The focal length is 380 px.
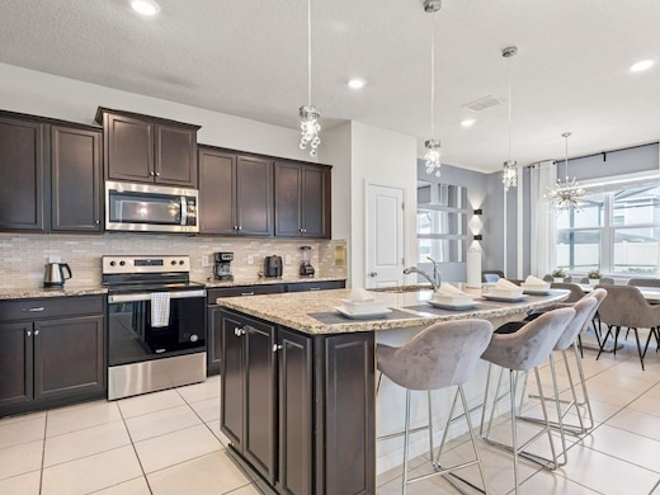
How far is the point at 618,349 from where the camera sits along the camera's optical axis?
4.61 meters

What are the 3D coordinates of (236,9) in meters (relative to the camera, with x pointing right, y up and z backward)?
(-0.61, 1.59, -2.62)

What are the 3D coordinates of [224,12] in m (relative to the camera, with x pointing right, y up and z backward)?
(-0.70, 1.59, -2.65)

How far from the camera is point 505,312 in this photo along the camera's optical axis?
2.05m

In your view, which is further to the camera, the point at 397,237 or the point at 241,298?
the point at 397,237

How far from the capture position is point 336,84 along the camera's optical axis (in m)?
3.70

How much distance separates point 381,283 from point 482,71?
8.79ft

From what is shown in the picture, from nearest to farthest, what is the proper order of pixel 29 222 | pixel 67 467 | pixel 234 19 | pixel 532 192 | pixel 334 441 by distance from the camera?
1. pixel 334 441
2. pixel 67 467
3. pixel 234 19
4. pixel 29 222
5. pixel 532 192

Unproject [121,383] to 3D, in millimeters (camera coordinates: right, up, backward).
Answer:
(-1777, -1173, -3387)

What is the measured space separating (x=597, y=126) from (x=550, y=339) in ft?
13.7

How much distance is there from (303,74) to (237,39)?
709 millimetres

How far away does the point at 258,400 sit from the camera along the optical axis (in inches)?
79.6

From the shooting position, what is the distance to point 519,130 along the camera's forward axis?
4.95 meters

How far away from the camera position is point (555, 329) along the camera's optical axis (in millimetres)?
1936

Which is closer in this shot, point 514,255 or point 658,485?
point 658,485

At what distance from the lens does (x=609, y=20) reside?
255 centimetres

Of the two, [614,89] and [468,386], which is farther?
[614,89]

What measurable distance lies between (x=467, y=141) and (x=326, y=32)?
338 cm

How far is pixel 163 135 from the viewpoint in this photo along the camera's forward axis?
380 centimetres

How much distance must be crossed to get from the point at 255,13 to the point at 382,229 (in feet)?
9.62

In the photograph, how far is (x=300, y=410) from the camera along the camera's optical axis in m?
1.68

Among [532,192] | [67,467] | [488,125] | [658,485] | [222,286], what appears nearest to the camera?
[658,485]

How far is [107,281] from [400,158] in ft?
12.2
